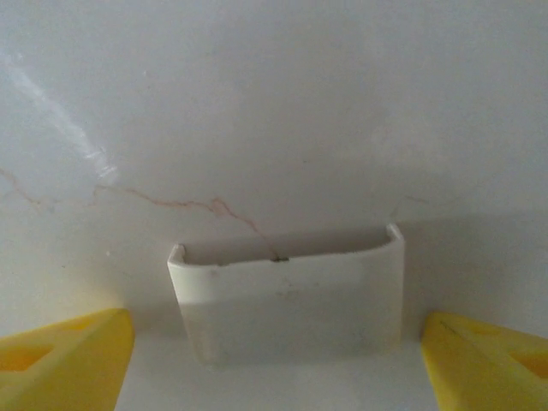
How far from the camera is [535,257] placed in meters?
0.082

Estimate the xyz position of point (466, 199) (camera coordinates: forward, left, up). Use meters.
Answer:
(0.076, -0.044, 0.001)

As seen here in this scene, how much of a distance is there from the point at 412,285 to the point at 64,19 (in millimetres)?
97

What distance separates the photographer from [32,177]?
0.252 feet

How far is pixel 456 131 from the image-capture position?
0.231 ft

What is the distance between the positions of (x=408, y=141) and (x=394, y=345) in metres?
0.051

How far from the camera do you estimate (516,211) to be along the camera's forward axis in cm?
7.7

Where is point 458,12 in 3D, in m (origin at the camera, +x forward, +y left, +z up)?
(0.062, -0.035, 0.036)

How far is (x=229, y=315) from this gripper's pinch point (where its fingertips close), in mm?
20

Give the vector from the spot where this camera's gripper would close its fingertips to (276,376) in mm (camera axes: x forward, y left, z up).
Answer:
(6, 0, -17)

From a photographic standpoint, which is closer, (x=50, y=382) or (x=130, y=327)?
(x=50, y=382)

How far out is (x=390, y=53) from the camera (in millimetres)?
65

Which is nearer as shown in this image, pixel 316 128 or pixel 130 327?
pixel 316 128

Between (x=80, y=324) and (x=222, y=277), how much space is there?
0.038 m

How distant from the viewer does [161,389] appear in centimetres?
10.3

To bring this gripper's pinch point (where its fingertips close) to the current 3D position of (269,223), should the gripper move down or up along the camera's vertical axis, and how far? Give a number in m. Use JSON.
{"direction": "up", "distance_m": 0.029}

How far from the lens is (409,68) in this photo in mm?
66

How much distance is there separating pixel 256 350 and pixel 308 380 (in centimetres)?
2.6

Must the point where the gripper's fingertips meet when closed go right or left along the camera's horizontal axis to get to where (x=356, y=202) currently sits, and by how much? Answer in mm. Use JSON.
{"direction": "right", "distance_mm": 18}

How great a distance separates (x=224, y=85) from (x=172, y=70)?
0.035ft

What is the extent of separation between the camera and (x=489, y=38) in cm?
6.4

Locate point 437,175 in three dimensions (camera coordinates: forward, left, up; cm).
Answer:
(7.4, -3.7, 0.7)

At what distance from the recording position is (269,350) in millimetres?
85

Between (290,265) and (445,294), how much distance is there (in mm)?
45

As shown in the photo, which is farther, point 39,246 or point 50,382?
point 39,246
